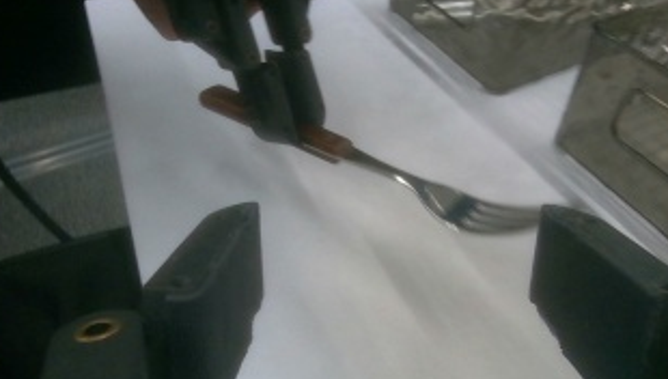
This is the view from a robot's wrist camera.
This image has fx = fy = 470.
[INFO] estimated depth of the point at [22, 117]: 140.1 centimetres
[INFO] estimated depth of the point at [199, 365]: 6.8 centimetres
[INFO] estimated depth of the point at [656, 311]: 6.5 centimetres
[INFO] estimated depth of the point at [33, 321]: 30.5 centimetres
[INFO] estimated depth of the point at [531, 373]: 18.9 centimetres
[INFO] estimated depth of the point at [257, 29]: 38.6 centimetres
